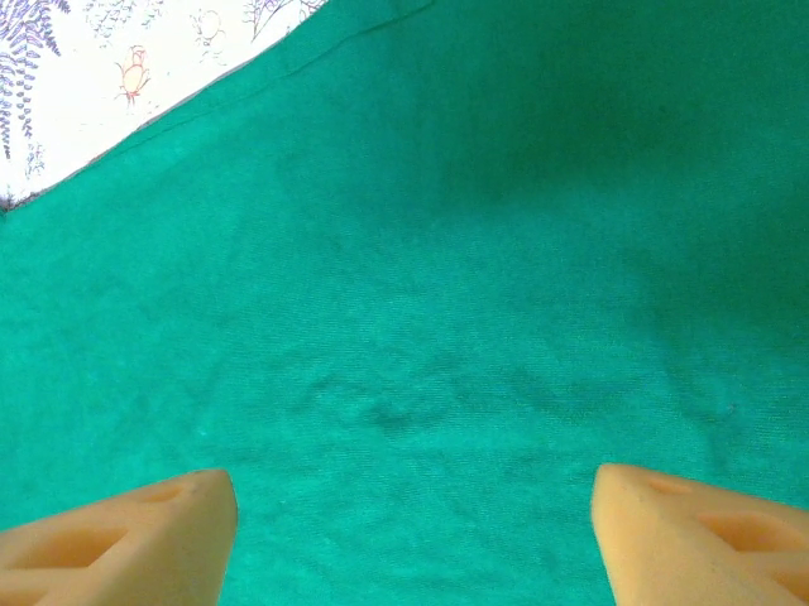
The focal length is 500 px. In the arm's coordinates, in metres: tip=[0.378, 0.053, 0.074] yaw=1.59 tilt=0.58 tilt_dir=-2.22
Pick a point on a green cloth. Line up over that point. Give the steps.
Green cloth: pixel (462, 255)
Going straight down, the gripper lands at: (503, 405)
Error right in the picture: about -0.012 m
Error up in the picture: about 0.044 m
Picture right, in the arm's axes = (cos(yaw), sin(yaw)) = (cos(1.59), sin(1.59)) = (-0.019, 1.000)
Picture up, in the arm's axes = (-sin(yaw), cos(yaw)) = (-1.000, -0.019)
Move = error right * picture right + error up * picture up = -0.012 * (-0.019, 1.000) + 0.044 * (-1.000, -0.019) = (-0.044, -0.013) m
Goal = tip + move = (0.378, 0.053) + (-0.044, -0.013) = (0.334, 0.040) m
Length of the move = sqrt((-0.044)^2 + (-0.013)^2) = 0.046 m
Lined up to begin with (within 0.02 m)? 0.046 >= 0.02, so no
